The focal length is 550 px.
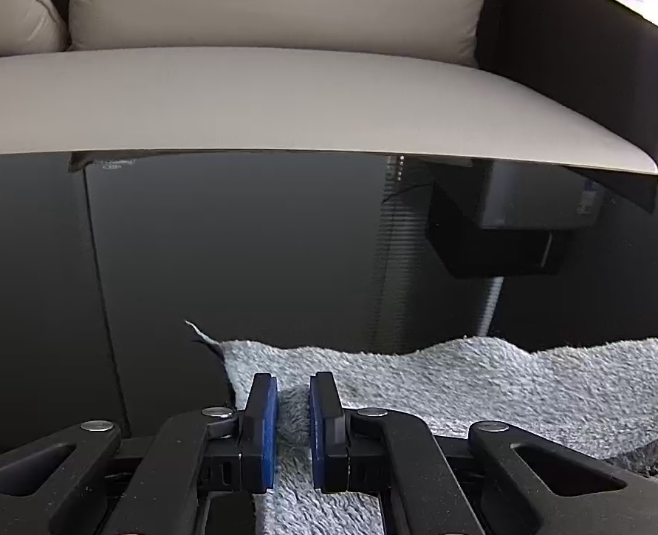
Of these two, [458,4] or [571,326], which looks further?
[458,4]

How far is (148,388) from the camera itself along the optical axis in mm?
235

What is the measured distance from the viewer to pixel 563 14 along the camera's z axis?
1.009 metres

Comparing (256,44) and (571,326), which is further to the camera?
(256,44)

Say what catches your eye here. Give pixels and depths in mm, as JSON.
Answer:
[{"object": "grey terry towel", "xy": [543, 397], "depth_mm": 240}, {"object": "glossy black table", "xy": [26, 331], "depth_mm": 256}, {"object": "beige sofa", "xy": [174, 109], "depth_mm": 656}]

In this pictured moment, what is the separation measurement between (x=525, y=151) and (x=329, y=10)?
62.0 cm

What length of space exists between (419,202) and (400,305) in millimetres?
133

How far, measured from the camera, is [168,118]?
62.4cm

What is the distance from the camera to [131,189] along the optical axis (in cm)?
40.0

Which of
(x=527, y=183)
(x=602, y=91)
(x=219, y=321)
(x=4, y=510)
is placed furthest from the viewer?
(x=602, y=91)

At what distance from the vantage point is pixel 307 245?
34.9cm

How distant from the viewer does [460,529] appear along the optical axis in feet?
0.220

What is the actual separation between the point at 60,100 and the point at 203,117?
0.227 m

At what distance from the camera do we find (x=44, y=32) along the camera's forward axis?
1.022 m

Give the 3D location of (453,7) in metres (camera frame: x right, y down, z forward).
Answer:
(0.289, -0.586, 1.134)

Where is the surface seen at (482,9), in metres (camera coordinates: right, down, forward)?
(0.389, -0.635, 1.233)

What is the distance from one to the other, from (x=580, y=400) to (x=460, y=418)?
2.58 inches

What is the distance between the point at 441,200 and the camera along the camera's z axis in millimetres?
422
